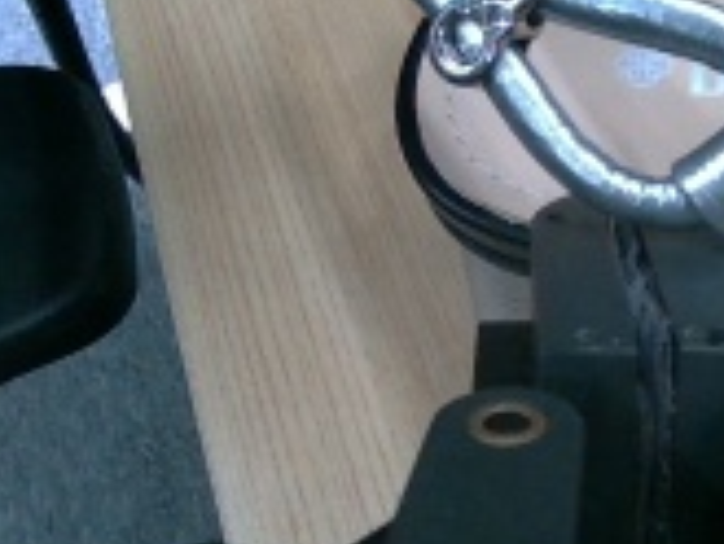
Kindly provide the distance between the spot at pixel (590, 405) and the wooden tabletop at pixel (287, 265). (Unit: m)
0.11
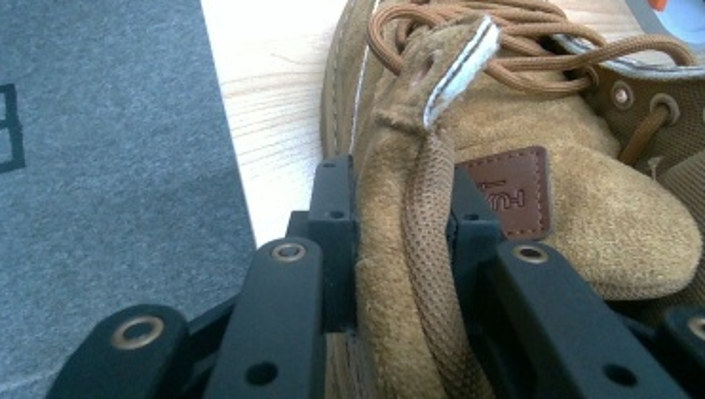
Kindly provide the distance between the leather tag at pixel (508, 190) and the spot at pixel (88, 158). (Unit: m)
0.92
